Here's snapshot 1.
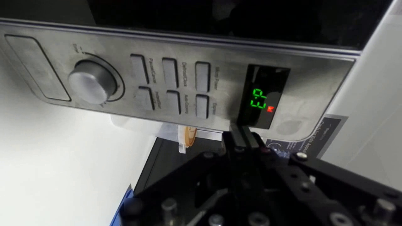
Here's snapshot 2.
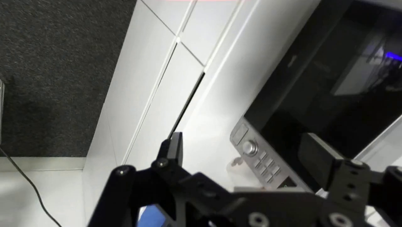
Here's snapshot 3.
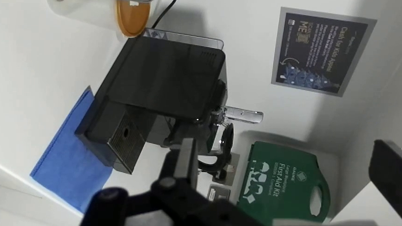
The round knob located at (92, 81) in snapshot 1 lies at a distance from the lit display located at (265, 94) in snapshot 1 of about 11.7cm.
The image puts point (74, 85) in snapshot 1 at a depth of 16.5cm.
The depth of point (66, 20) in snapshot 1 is 13.9cm.
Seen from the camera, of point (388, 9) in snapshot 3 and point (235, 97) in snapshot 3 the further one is point (235, 97) in snapshot 3.
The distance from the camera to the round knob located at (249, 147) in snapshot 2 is 53.6cm.
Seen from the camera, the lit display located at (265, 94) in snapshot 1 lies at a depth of 15.0cm.
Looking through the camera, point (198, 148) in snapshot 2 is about 61.5cm away.
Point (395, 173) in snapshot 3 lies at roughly 13.8cm from the camera.
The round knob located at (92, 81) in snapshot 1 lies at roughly 15.8cm from the camera.
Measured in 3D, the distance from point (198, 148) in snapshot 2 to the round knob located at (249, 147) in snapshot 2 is 14.4cm.
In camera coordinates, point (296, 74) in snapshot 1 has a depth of 13.4cm.
